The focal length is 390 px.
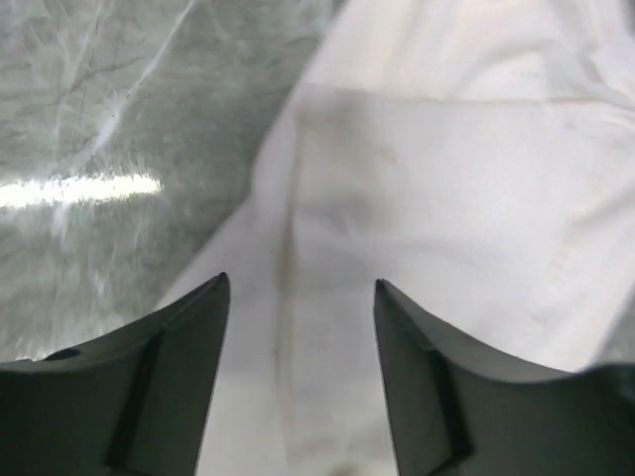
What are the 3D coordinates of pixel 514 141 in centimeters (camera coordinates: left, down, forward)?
(-11.6, -5.8, 22.5)

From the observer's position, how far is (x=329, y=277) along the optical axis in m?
0.204

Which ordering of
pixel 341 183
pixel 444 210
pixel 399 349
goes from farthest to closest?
pixel 444 210, pixel 341 183, pixel 399 349

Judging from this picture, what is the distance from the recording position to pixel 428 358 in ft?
0.261

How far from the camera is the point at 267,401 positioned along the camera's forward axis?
205 millimetres

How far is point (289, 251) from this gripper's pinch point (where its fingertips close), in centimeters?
4.8

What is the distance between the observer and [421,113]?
204mm

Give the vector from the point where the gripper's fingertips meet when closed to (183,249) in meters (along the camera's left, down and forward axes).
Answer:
(0.056, -0.014, 0.030)

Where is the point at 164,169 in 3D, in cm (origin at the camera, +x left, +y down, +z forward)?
(6.7, -3.2, 17.1)

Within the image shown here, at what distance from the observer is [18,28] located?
0.484 ft

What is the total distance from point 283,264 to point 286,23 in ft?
0.370

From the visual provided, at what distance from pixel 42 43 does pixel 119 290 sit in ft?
0.341

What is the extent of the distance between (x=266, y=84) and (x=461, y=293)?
0.524 feet

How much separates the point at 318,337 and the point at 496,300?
11.6cm

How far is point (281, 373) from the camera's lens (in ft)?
0.670

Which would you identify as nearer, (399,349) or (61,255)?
(399,349)

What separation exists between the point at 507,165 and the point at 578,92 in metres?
0.067

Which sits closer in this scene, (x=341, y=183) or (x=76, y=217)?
(x=76, y=217)

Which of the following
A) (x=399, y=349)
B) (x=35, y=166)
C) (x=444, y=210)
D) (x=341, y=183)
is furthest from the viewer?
(x=444, y=210)

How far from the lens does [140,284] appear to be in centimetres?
17.6

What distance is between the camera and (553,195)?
0.790 ft

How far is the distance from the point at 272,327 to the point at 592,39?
253 millimetres

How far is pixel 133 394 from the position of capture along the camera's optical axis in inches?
2.94

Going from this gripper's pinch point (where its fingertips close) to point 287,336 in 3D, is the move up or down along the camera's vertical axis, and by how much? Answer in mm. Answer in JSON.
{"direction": "down", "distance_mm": 32}

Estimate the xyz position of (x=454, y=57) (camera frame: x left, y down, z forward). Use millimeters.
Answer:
(-74, -98, 205)

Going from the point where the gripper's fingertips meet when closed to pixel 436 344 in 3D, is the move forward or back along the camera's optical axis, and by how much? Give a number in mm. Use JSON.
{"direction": "back", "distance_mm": 64}

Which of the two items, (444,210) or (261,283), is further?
(444,210)
